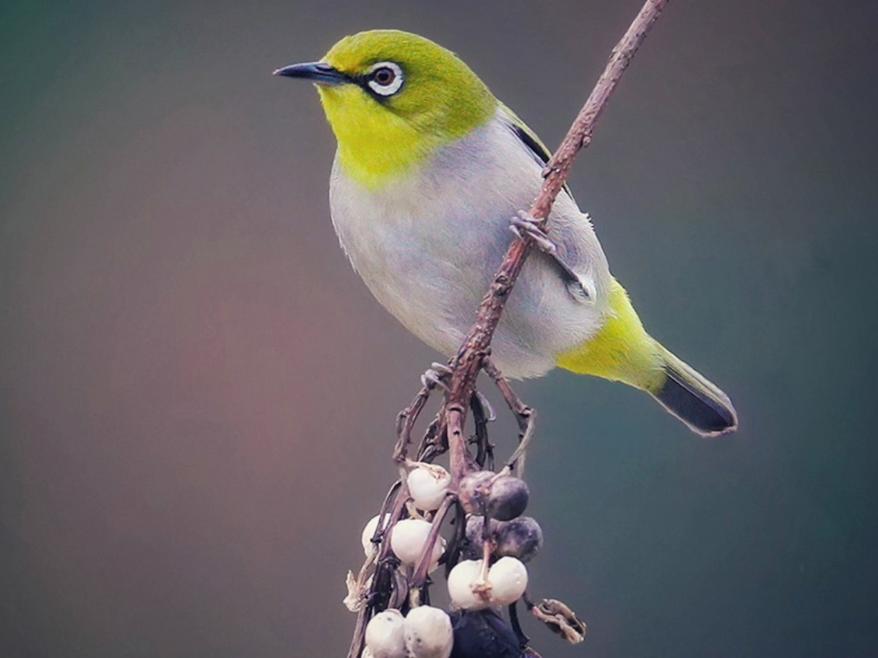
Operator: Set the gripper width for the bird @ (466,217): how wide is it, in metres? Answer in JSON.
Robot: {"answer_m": 0.041}
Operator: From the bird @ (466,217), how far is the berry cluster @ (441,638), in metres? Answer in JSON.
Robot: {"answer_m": 0.086}
